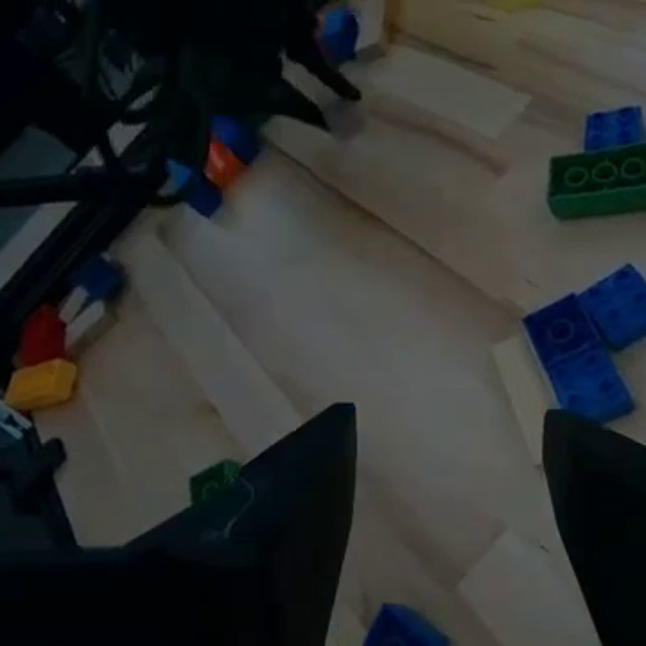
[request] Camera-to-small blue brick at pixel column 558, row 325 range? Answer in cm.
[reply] ~30.9 cm.
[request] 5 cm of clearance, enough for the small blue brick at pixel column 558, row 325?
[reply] Yes.
